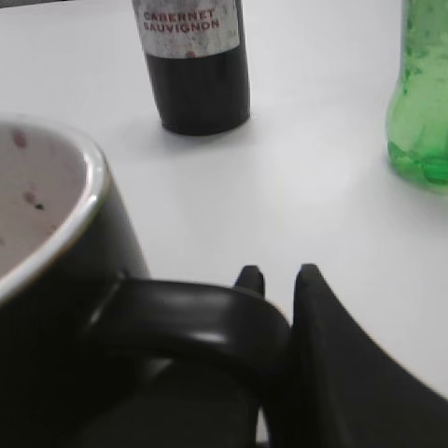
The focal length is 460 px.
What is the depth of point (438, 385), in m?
0.141
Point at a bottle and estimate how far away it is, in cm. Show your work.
Location: (191, 37)
Endpoints: (148, 69), (245, 60)
Size in pixels = √((245 − 148)² + (69 − 60)²) = 97 px
Actual size ≈ 5.5 cm
Distance = focal length × actual size ÷ size in pixels = 460 × 5.5 ÷ 97 = 26.1 cm
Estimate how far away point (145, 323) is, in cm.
7.4
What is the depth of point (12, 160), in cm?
11.1
